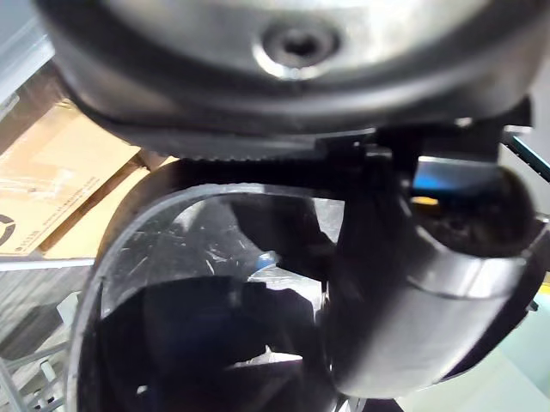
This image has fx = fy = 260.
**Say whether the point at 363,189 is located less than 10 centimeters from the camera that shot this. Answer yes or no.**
yes

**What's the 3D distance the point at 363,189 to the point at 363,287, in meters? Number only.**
0.026

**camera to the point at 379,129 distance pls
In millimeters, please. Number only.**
53

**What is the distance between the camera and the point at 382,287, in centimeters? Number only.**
6.1

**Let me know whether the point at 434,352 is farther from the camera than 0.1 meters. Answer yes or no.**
no

